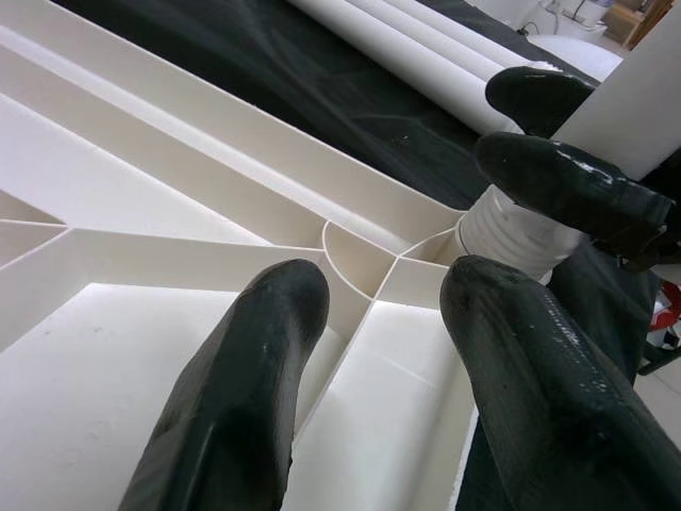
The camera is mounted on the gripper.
Question: Judging by depth only, is the spot at pixel [413, 211] nearer to the viewer than the spot at pixel [302, 65]? Answer yes or no.
Answer: Yes.

Question: Which has the larger distance to the camera, the spot at pixel [368, 293] or the spot at pixel [536, 344]? Tell me briefly.
Answer: The spot at pixel [368, 293] is deeper.

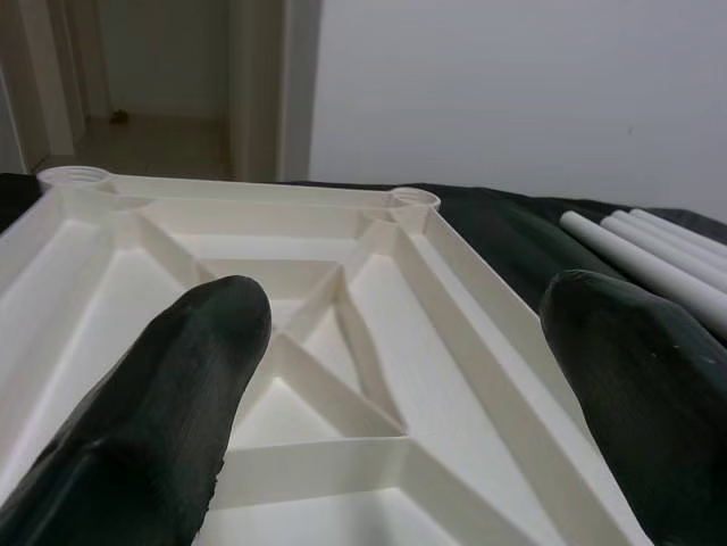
Question: Judging by depth only, is the spot at pixel [202, 477] nearer to the viewer than the spot at pixel [109, 190]? Answer yes or no.
Answer: Yes.

Question: Which has the larger distance to the camera, the spot at pixel [579, 394] or the spot at pixel [657, 284]? Tell me briefly.
Answer: The spot at pixel [657, 284] is deeper.

